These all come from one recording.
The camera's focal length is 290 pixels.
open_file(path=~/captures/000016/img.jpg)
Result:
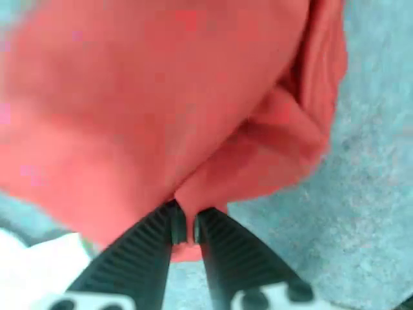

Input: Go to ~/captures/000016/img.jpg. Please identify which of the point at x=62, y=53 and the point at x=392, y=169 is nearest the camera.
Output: point at x=62, y=53
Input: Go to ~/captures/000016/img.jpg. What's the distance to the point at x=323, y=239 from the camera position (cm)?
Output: 21.1
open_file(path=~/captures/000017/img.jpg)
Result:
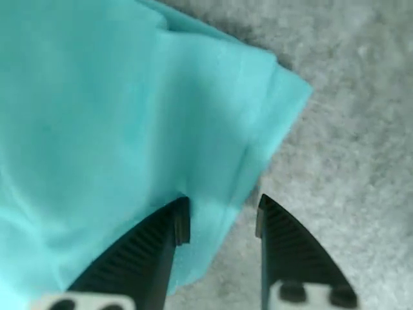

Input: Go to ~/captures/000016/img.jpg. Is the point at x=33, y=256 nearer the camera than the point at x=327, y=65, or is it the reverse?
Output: point at x=327, y=65
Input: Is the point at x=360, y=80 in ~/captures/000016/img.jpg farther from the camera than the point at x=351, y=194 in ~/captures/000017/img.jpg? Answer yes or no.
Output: yes
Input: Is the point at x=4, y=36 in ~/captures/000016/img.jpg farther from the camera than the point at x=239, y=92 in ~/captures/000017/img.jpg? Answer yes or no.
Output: yes
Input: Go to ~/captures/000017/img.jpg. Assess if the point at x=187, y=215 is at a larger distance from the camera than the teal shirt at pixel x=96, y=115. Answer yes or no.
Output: yes
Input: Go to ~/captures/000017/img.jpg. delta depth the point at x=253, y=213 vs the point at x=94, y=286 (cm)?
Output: 4.8
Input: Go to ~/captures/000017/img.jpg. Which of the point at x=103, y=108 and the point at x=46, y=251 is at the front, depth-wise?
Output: point at x=103, y=108
